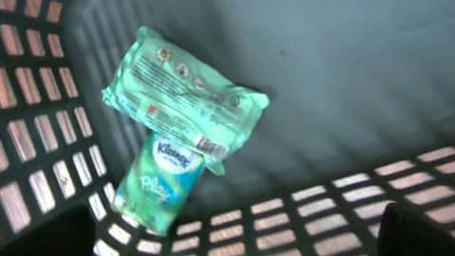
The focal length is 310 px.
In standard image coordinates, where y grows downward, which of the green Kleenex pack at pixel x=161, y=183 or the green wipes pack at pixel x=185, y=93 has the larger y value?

the green Kleenex pack

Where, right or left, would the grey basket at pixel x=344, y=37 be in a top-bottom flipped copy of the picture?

right

